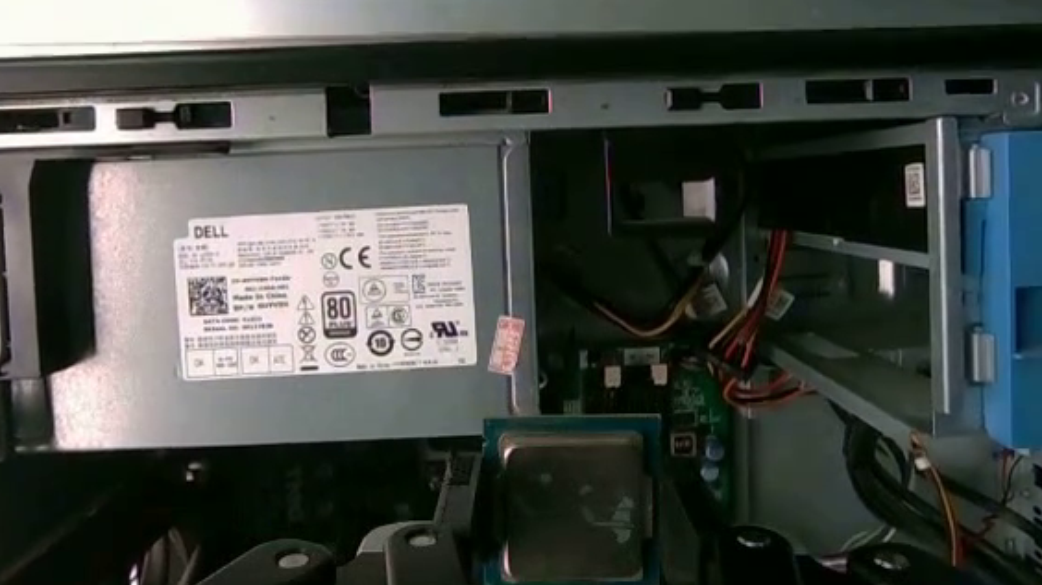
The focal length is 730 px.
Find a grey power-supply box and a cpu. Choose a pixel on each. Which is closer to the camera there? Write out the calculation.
Grey power-supply box: at (289, 290), depth ≈ 19.0 cm
Cpu: at (573, 502), depth ≈ 15.0 cm
Compare the depths: 15.0 < 19.0
Answer: cpu
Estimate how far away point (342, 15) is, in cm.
34.5
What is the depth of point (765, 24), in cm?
35.0
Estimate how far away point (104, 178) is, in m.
0.187
